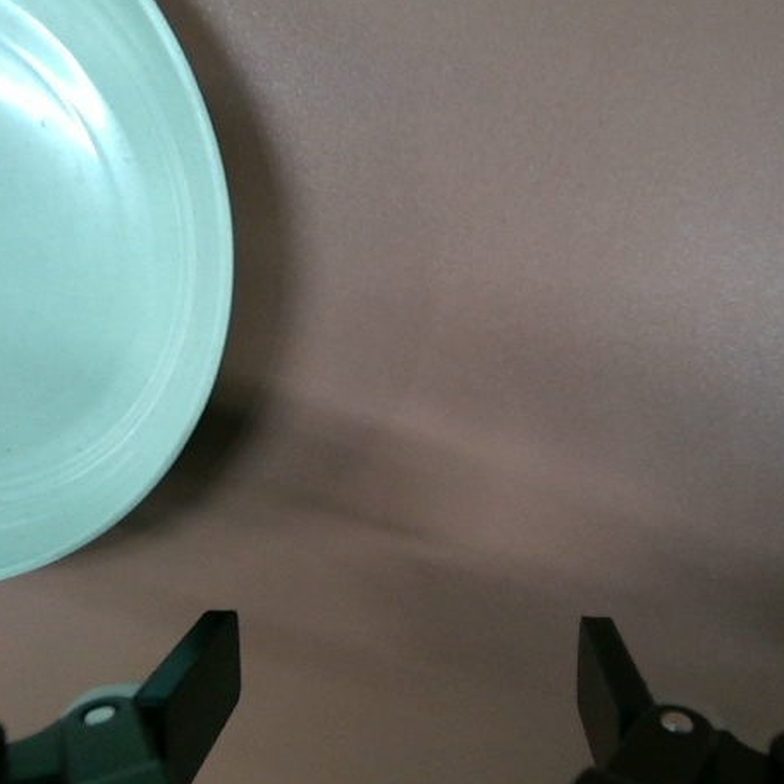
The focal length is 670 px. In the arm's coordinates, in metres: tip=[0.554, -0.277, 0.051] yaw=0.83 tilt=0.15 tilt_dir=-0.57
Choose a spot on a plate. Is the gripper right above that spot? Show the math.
Plate: pixel (64, 217)
Spot straight below the gripper: (414, 559)
Offset right in the picture ≈ -0.095 m
Offset up in the picture ≈ 0.110 m
Picture right, in the arm's axes = (cos(yaw), sin(yaw)) = (cos(0.83), sin(0.83)) = (0.675, 0.738)
Picture up, in the arm's axes = (-sin(yaw), cos(yaw)) = (-0.738, 0.675)
Move = offset right · picture right + offset up · picture up = -0.095 · (0.675, 0.738) + 0.110 · (-0.738, 0.675) = (-0.145, 0.004) m
New position = tip + move = (0.554, -0.277) + (-0.145, 0.004) = (0.409, -0.273) m
Distance to move = √((-0.145)² + 0.004²) = 0.145 m
Lined up (within 0.02 m)? 0.145 ≥ 0.02, so no
